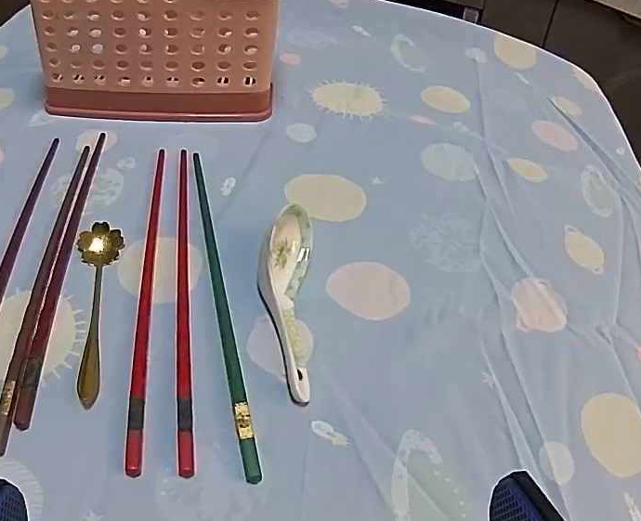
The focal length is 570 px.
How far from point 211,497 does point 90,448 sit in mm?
62

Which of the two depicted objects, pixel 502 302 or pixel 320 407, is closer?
pixel 320 407

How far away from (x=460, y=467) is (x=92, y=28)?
0.372 metres

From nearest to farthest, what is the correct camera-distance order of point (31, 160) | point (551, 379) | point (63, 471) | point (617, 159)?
point (63, 471) → point (551, 379) → point (31, 160) → point (617, 159)

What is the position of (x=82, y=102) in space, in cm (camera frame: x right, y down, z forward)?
(-18.5, -12.9, 41.8)

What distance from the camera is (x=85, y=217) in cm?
34.4

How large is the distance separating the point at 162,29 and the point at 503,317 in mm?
297

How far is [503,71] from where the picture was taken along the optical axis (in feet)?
1.869

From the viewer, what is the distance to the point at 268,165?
1.318 ft

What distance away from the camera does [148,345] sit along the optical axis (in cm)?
28.7

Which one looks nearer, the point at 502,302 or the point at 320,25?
the point at 502,302

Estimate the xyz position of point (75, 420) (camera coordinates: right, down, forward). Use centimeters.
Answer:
(-11.7, 7.6, 25.2)

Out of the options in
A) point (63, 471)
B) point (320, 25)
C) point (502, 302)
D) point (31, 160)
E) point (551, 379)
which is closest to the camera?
point (63, 471)

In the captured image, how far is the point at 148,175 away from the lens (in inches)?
14.95

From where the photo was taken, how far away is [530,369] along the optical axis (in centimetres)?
31.2

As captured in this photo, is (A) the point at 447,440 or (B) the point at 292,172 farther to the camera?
(B) the point at 292,172

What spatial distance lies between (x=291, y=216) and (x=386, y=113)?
182mm

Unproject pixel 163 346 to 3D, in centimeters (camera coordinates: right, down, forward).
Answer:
(-8.1, 4.4, 28.8)

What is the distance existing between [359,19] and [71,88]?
31.8 centimetres

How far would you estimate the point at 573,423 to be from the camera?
11.45 inches

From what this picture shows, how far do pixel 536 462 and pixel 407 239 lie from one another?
162 millimetres

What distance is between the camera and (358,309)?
1.059 feet

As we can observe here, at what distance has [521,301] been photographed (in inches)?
13.63
